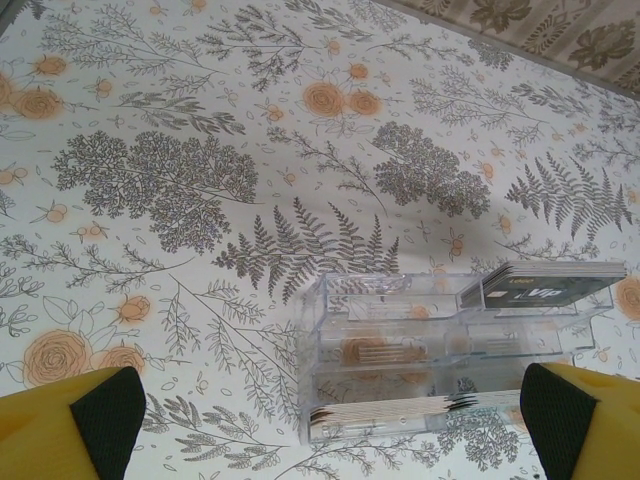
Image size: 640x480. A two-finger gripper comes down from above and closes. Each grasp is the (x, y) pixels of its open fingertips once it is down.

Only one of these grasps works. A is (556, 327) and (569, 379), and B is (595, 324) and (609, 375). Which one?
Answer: A

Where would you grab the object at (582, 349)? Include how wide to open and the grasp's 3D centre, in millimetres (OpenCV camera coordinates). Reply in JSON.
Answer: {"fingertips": [[565, 307], [607, 352]], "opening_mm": 53, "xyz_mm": [238, 81, 349]}

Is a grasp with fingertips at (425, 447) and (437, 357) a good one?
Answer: Yes

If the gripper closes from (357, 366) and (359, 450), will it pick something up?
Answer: Yes

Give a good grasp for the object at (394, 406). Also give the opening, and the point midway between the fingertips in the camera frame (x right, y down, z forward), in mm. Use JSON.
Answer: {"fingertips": [[399, 379], [405, 428]], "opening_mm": 33, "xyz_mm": [56, 115, 275]}

